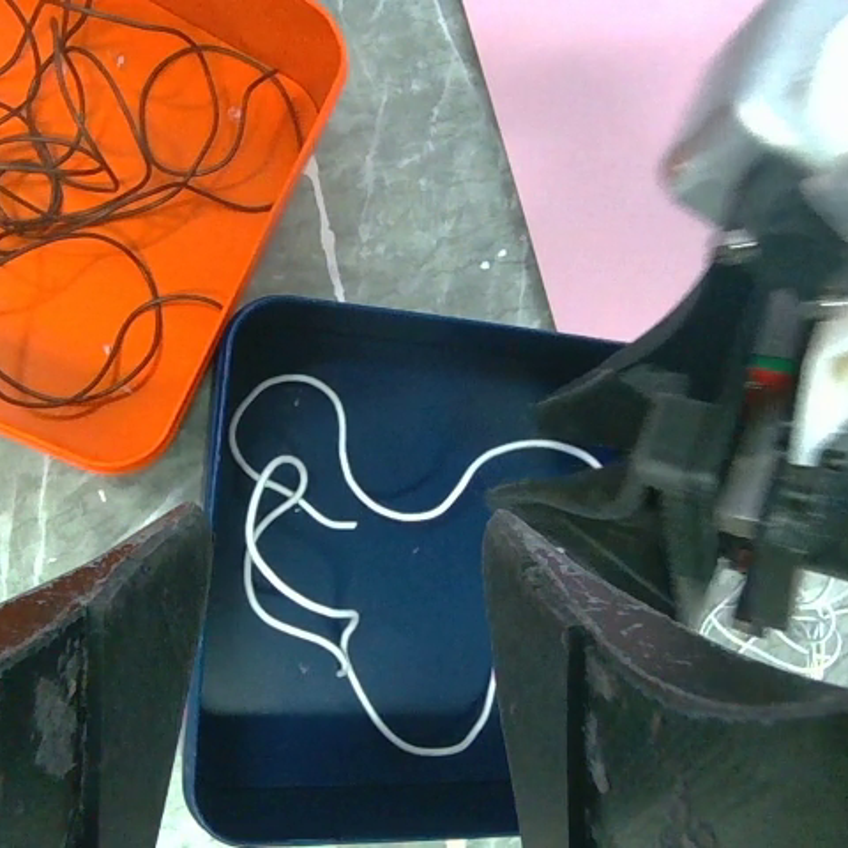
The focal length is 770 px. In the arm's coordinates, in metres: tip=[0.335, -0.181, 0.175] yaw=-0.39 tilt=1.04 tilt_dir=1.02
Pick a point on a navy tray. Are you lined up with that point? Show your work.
Navy tray: pixel (297, 776)
Where the gripper would land if it went straight down: (248, 521)
Offset right in the image: about 0.023 m
Offset up in the image: about -0.101 m
Image right, in the arm's axes = (cos(yaw), sin(yaw)) = (cos(-0.39), sin(-0.39)) = (0.925, -0.380)
Image up, in the arm's axes = (-sin(yaw), cos(yaw)) = (0.380, 0.925)
Move = offset right * image right + offset up * image up = 0.023 * (0.925, -0.380) + (-0.101) * (0.380, 0.925) = (-0.017, -0.102) m
New position = tip + move = (0.335, -0.181) + (-0.017, -0.102) = (0.318, -0.283) m
Length of the move = sqrt((-0.017)^2 + (-0.102)^2) = 0.103 m
Lined up (within 0.02 m)? 0.103 >= 0.02, so no
